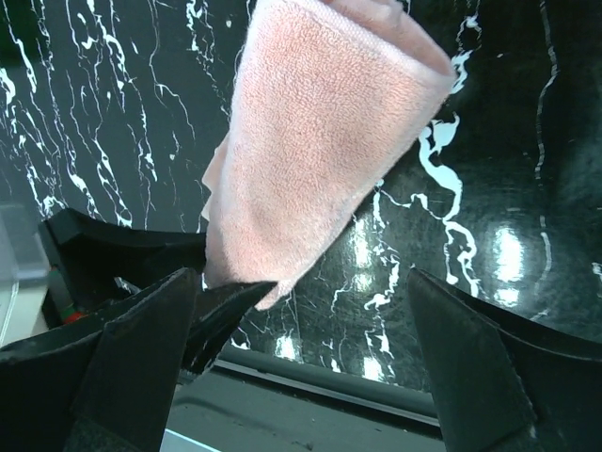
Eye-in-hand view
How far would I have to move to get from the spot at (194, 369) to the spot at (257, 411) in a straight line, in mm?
Around 204 mm

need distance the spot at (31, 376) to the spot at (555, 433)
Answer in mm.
Around 91 mm

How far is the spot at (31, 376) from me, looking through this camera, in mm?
Around 60 mm

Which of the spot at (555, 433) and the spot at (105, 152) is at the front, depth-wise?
The spot at (555, 433)

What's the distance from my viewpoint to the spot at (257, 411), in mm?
Around 394 mm

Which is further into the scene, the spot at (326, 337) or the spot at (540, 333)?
The spot at (326, 337)

